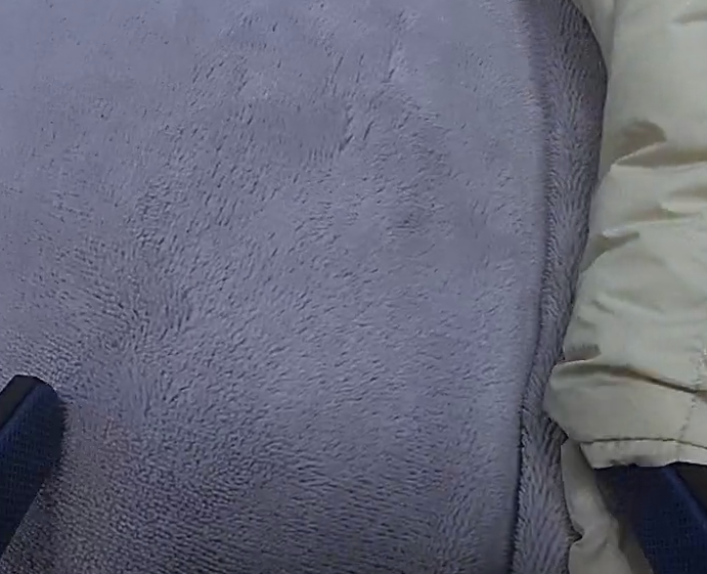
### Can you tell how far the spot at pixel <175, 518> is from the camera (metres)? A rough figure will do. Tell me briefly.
It's 0.11 m away.

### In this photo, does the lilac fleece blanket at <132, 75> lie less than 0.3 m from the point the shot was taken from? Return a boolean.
True

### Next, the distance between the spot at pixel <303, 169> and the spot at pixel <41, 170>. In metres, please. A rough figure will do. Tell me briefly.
My estimate is 0.07 m.

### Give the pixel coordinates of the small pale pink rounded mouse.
I can't see the small pale pink rounded mouse here.

